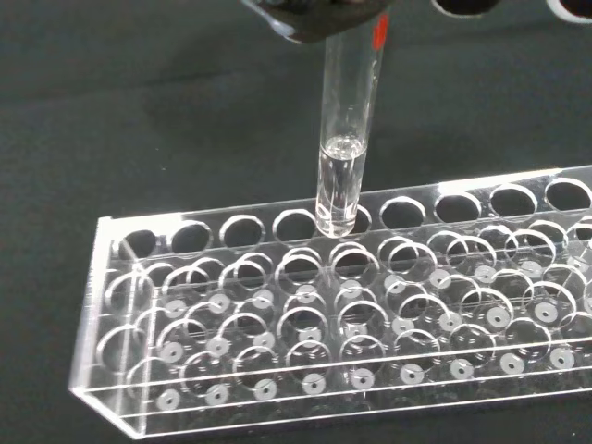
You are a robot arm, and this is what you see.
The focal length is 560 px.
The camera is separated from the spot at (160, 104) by 15.8 inches.
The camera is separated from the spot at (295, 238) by 13.0 inches.
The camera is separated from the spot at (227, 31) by 17.4 inches.
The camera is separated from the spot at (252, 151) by 14.6 inches.
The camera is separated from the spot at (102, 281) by 9.5 inches.
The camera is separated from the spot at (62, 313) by 12.4 inches.
